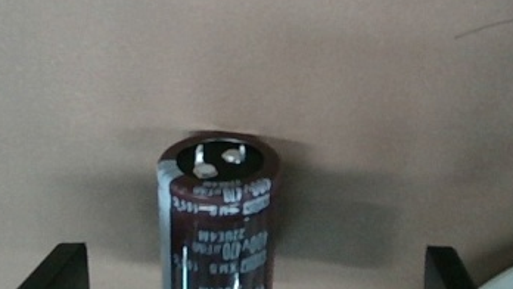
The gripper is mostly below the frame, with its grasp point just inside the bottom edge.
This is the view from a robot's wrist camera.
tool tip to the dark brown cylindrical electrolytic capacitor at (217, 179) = 5 cm
